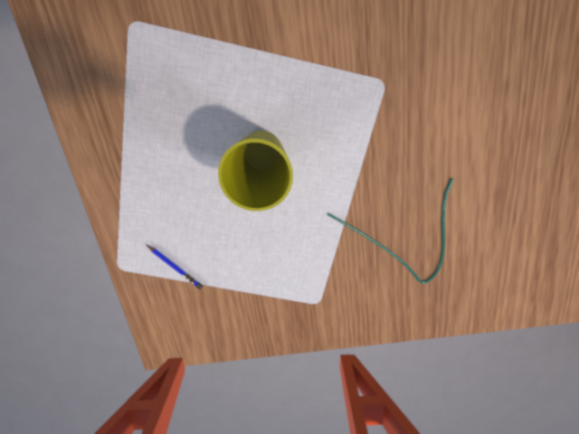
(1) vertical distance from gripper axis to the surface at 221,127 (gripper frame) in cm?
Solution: For the arm to point straight at the surface at 221,127, its up/down shift in the gripper's own frame is 2.3 cm up.
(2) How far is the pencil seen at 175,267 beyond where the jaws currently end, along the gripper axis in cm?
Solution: Depth-wise, along the approach, the pencil seen at 175,267 lies in front of the fingers by 32.0 cm.
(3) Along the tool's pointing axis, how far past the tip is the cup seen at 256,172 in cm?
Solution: The forward distance from the fingertips along the tool axis to the cup seen at 256,172 is 31.2 cm.
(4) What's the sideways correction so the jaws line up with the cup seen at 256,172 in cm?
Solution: The off-center distance of the cup seen at 256,172 from the gripper centerline is 2.6 cm left.
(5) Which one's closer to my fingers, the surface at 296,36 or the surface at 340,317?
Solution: Of the surface at 340,317 and the surface at 296,36, the fingertips are closer to the surface at 296,36.
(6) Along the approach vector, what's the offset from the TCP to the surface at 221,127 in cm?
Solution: Ignoring sideways offset, the surface at 221,127 is ahead of the fingertips along the tool axis by 32.6 cm.
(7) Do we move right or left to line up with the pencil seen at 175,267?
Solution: The lateral correction needed for the pencil seen at 175,267 is to the left.
